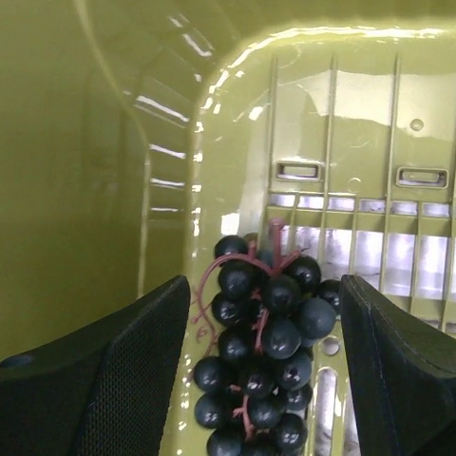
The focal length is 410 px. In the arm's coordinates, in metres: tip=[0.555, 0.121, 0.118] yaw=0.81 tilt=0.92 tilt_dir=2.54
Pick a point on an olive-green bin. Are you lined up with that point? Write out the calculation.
Olive-green bin: at (446, 130)
Spot straight below the gripper: (284, 275)
Gap right in the image ≈ 0.076 m
Gap up in the image ≈ 0.070 m
Image right, in the arm's axes = (cos(yaw), sin(yaw)) = (cos(0.81), sin(0.81)) = (0.689, 0.724)
Image up, in the arm's axes = (-sin(yaw), cos(yaw)) = (-0.724, 0.689)
Move = gap right × image right + gap up × image up = 0.076 × (0.689, 0.724) + 0.070 × (-0.724, 0.689) = (0.002, 0.103) m
Goal = tip + move = (0.555, 0.121) + (0.002, 0.103) = (0.557, 0.224) m
Length of the move = √(0.002² + 0.103²) = 0.103 m
Lined up (within 0.02 m)? 0.103 ≥ 0.02, so no
